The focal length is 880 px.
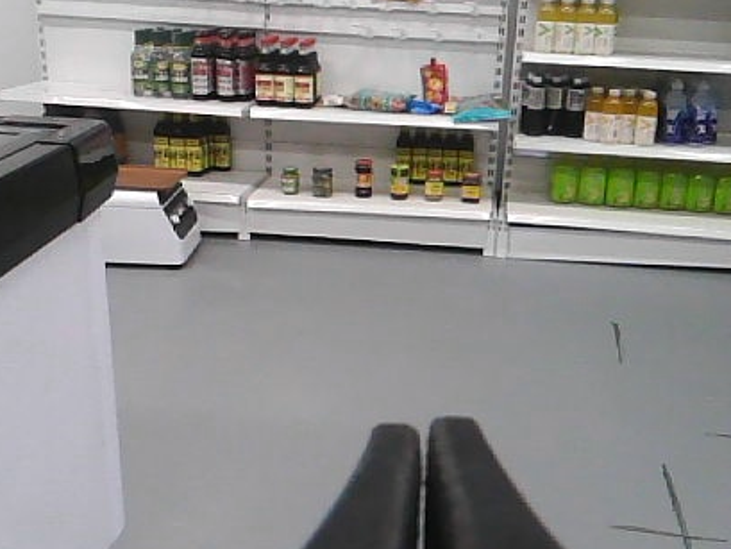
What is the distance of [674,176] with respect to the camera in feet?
10.524

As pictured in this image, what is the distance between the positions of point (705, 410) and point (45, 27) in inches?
113.33

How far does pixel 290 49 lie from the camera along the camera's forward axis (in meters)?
3.231

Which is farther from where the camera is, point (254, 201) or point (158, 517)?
point (254, 201)

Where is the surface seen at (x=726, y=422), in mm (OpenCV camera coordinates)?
(868, 358, 2093)

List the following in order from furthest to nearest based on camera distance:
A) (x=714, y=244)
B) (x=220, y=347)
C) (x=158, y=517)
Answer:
(x=714, y=244)
(x=220, y=347)
(x=158, y=517)

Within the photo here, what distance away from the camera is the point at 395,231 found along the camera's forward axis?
322.7 centimetres

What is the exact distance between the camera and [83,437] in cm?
98.5

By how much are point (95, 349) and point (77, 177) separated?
0.668 feet

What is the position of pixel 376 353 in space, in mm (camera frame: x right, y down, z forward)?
(28, 215, 2407)

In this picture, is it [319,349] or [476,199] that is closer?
[319,349]

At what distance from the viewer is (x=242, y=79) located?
329.6 cm

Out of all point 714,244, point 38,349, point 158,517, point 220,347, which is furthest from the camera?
point 714,244

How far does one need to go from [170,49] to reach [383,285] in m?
1.246

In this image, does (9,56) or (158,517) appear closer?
(158,517)

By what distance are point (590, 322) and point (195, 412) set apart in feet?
3.998

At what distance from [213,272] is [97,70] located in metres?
1.216

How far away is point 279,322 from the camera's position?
2.577 metres

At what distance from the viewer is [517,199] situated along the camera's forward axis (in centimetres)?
338.8

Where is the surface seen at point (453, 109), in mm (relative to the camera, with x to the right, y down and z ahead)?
(321, -607, 3233)

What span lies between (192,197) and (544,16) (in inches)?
55.68

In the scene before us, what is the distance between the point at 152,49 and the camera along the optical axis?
333.3 cm

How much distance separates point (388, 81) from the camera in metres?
3.514
